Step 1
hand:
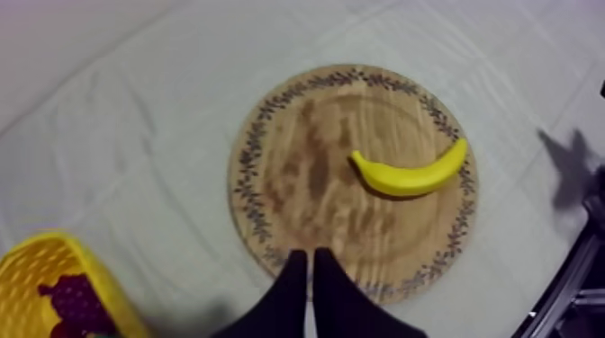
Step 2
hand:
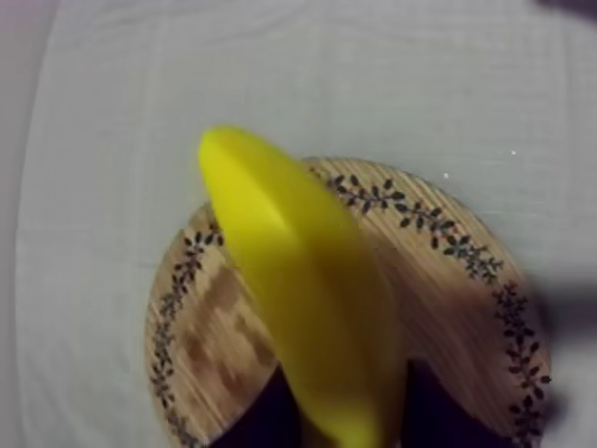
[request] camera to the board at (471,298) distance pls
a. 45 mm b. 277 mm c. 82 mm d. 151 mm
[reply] b
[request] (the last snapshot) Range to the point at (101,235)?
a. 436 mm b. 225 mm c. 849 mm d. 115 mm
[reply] a
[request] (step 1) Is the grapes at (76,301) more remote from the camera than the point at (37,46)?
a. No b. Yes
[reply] a
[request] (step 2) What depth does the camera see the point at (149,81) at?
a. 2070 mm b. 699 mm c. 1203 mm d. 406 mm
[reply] d
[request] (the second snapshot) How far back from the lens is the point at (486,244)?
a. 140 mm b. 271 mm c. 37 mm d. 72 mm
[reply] b
